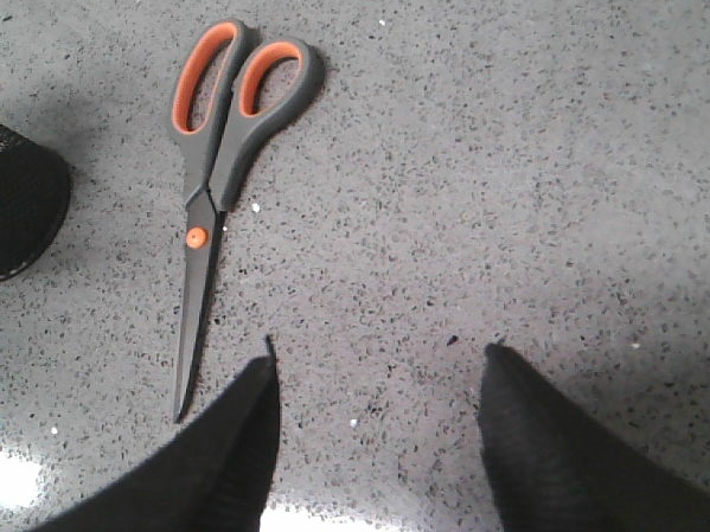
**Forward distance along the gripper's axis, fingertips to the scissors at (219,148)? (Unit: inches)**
7.1 inches

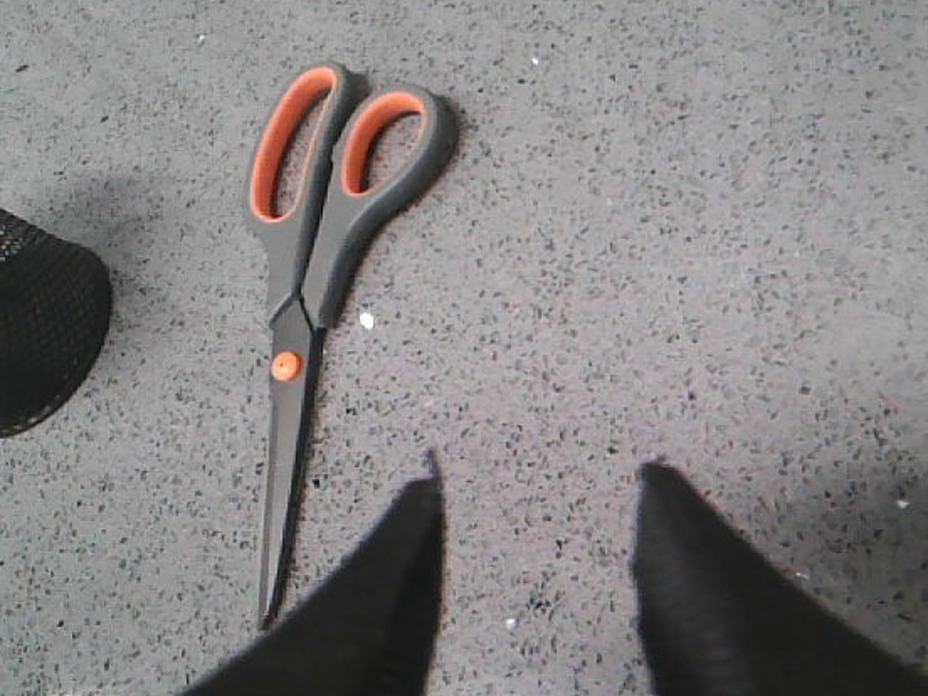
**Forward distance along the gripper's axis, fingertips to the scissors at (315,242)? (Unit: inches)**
7.1 inches

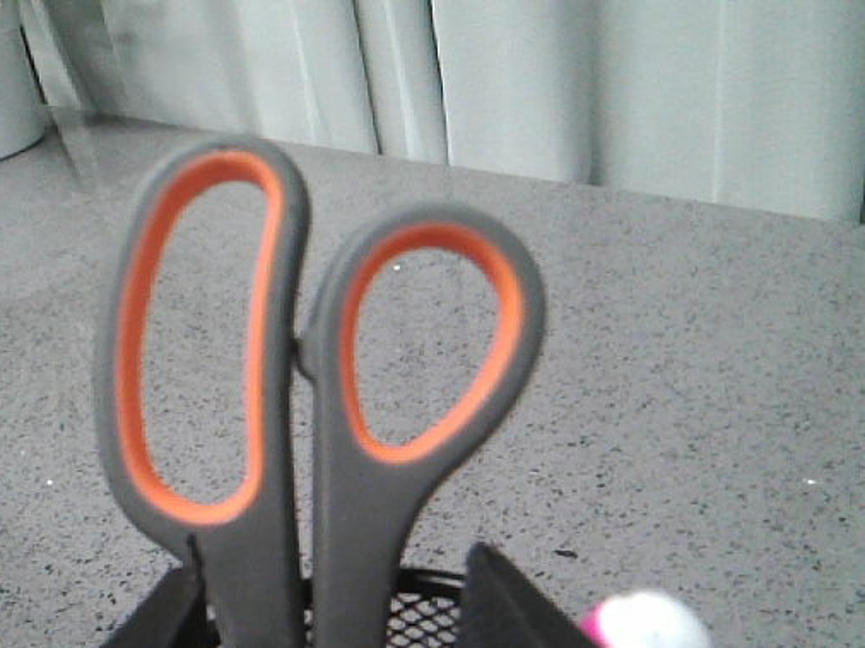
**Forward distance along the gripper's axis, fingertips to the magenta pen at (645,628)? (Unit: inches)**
0.7 inches

